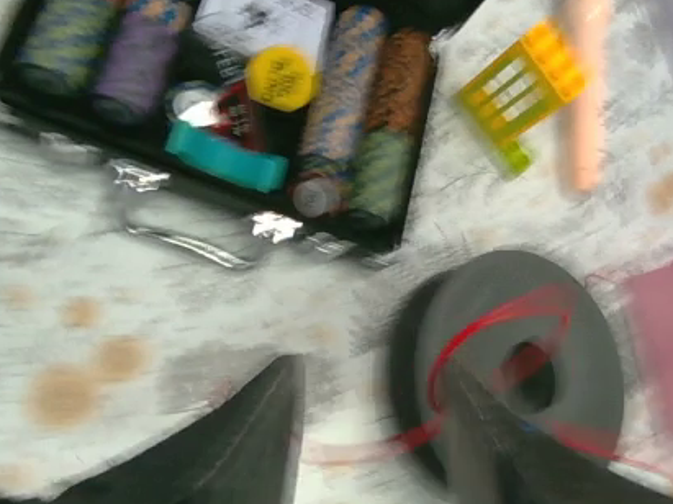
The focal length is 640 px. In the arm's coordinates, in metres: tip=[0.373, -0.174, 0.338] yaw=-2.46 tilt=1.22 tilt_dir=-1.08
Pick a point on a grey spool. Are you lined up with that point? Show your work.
Grey spool: at (578, 395)
Spot straight below the gripper: (151, 447)
Error right in the picture ≈ 0.304 m
Error up in the picture ≈ 0.046 m
Picture right, in the arm's axes = (cos(yaw), sin(yaw)) = (cos(-2.46), sin(-2.46)) = (-0.777, -0.630)
Picture up, in the arm's axes = (-sin(yaw), cos(yaw)) = (0.630, -0.777)
Move = error right × picture right + error up × picture up = 0.304 × (-0.777, -0.630) + 0.046 × (0.630, -0.777) = (-0.207, -0.227) m
Goal = tip + move = (0.373, -0.174) + (-0.207, -0.227) = (0.166, -0.401) m
Distance to move = √((-0.207)² + (-0.227)²) = 0.307 m
Lined up (within 0.02 m)? 0.307 ≥ 0.02, so no
